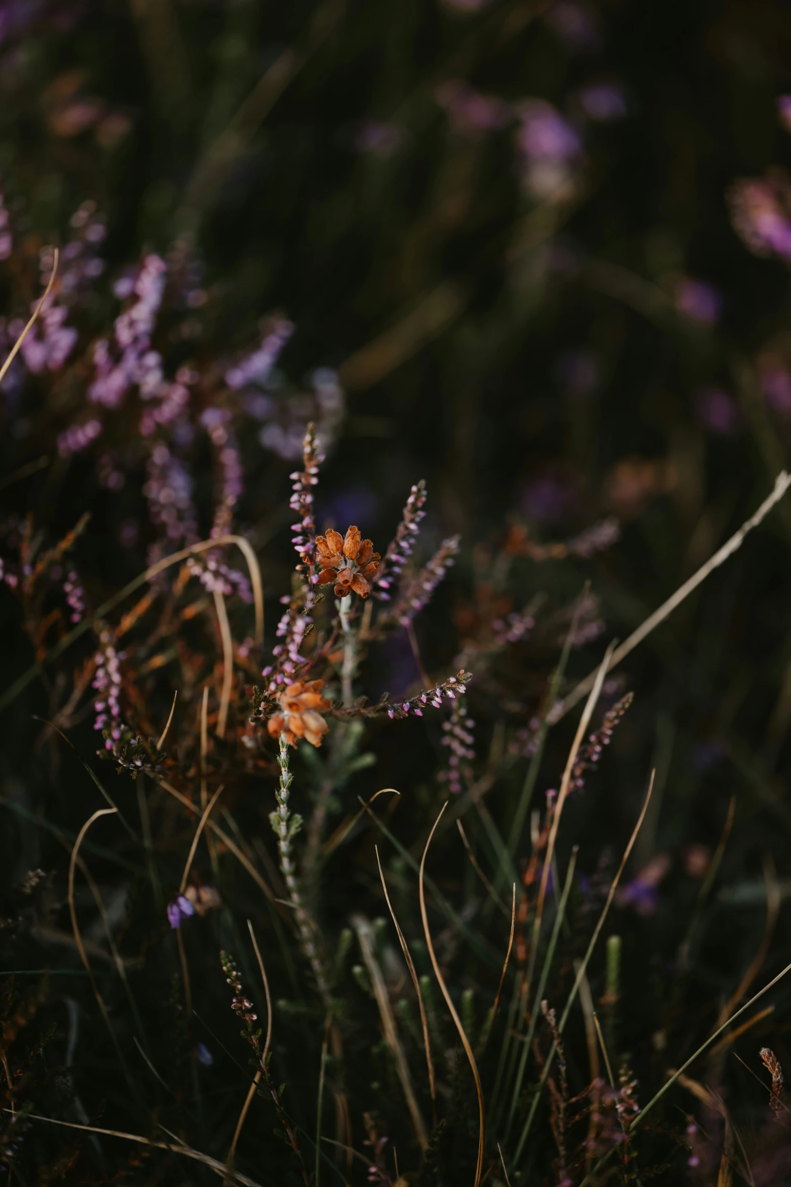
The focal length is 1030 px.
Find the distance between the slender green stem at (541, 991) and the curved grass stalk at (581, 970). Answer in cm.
1.9
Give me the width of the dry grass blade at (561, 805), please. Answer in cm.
0.2
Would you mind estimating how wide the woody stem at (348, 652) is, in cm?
0.3
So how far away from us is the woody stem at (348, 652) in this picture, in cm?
28.1
